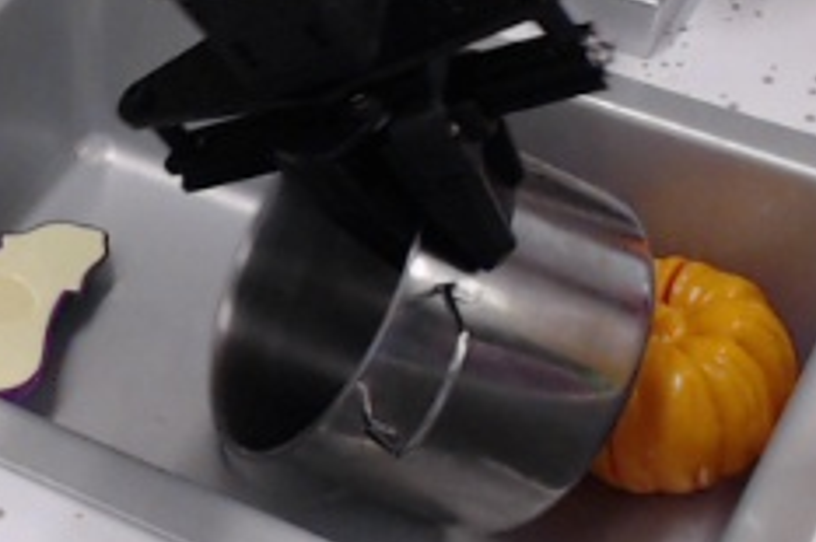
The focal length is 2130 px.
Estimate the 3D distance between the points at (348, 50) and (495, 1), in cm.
3.0
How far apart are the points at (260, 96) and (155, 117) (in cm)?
2.8
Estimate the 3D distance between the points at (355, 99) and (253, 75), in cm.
2.8
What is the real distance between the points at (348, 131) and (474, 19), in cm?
4.5
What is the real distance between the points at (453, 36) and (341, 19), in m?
0.022
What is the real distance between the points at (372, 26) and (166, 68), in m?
0.049
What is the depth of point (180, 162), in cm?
46.3
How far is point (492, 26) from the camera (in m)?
0.406
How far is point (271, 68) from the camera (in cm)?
42.1
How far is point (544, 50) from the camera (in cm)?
41.5
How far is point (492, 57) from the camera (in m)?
0.427
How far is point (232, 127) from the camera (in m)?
0.457
